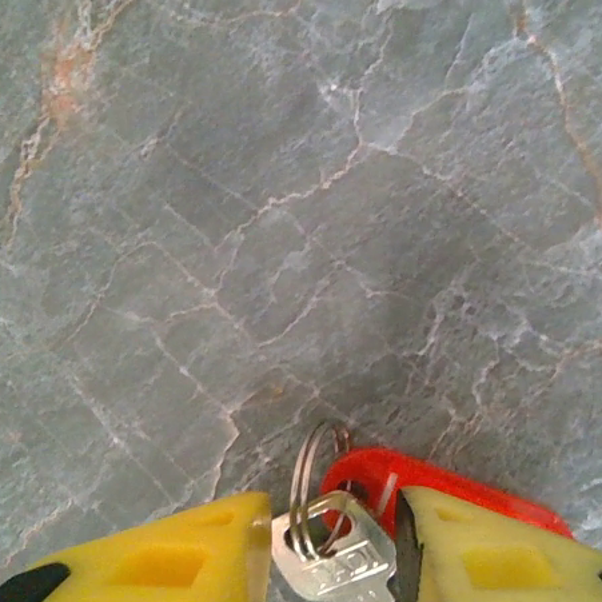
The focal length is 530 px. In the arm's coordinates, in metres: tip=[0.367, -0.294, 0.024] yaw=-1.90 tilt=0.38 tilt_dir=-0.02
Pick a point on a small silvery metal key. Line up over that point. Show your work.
Small silvery metal key: pixel (347, 567)
Spot straight below the gripper: (329, 508)
Error right in the image: about 0.003 m
Error up in the image: about -0.011 m
Image right, in the arm's axes = (cos(yaw), sin(yaw)) = (cos(-1.90), sin(-1.90)) = (-0.323, -0.946)
Image up, in the arm's axes = (-sin(yaw), cos(yaw)) = (0.946, -0.323)
Move = error right * image right + error up * image up = 0.003 * (-0.323, -0.946) + (-0.011) * (0.946, -0.323) = (-0.011, 0.001) m
Goal = tip + move = (0.367, -0.294) + (-0.011, 0.001) = (0.356, -0.293) m
Length of the move = sqrt((-0.011)^2 + 0.001^2) = 0.011 m
Lined up before the move (within 0.02 m)? 0.011 < 0.02, so yes
